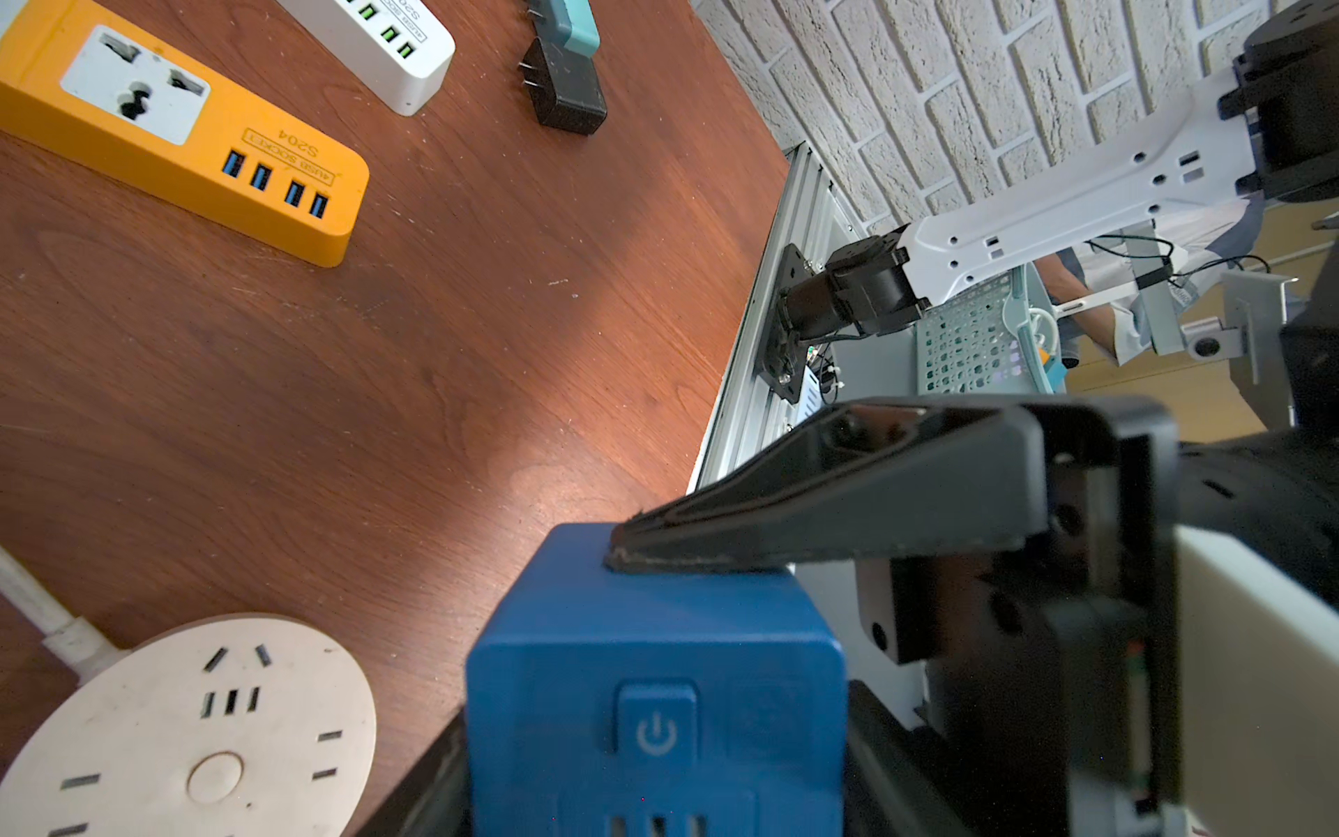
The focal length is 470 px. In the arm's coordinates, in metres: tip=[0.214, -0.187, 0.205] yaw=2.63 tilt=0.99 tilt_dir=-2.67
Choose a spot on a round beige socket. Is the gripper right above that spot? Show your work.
Round beige socket: pixel (181, 732)
Where the gripper would land: (662, 689)
Offset right in the image ~ -0.078 m
Offset up in the image ~ -0.028 m
Image right, in the arm's axes = (cos(yaw), sin(yaw)) = (cos(2.63), sin(2.63)) = (-0.872, 0.490)
Image up, in the arm's axes = (-sin(yaw), cos(yaw)) = (-0.490, -0.872)
Move = offset right * image right + offset up * image up = -0.078 * (-0.872, 0.490) + (-0.028) * (-0.490, -0.872) = (0.082, -0.014) m
Target = tip + move = (0.214, -0.187) + (0.082, -0.014) = (0.296, -0.201) m
Distance to move = sqrt(0.082**2 + (-0.014)**2) = 0.083 m
Lined up (within 0.02 m)? 0.083 >= 0.02, so no
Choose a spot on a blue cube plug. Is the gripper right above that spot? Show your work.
Blue cube plug: pixel (655, 695)
Where the gripper would land: (662, 689)
Offset right in the image ~ -0.020 m
Offset up in the image ~ 0.005 m
Image right, in the arm's axes = (cos(yaw), sin(yaw)) = (cos(2.63), sin(2.63)) = (-0.872, 0.490)
Image up, in the arm's axes = (-sin(yaw), cos(yaw)) = (-0.490, -0.872)
Move = offset right * image right + offset up * image up = -0.020 * (-0.872, 0.490) + 0.005 * (-0.490, -0.872) = (0.015, -0.014) m
Target = tip + move = (0.214, -0.187) + (0.015, -0.014) = (0.229, -0.201) m
Distance to move = sqrt(0.015**2 + (-0.014)**2) = 0.021 m
Lined up (within 0.02 m)? 0.021 >= 0.02, so no
